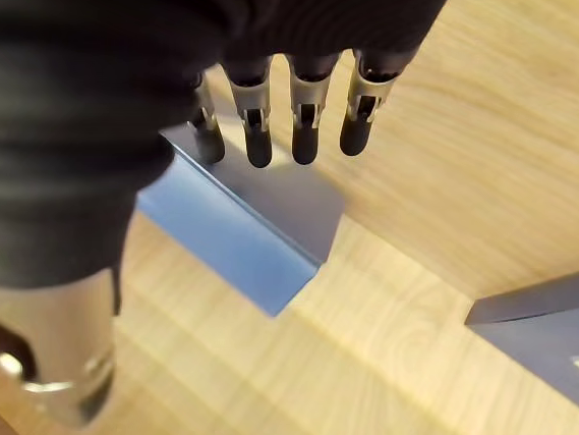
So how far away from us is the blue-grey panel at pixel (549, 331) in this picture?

Maybe 262 mm.

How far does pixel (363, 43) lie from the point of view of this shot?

Maybe 72 mm.

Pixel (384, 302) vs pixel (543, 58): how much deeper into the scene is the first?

My estimate is 238 mm.

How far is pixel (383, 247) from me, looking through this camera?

Around 390 mm.

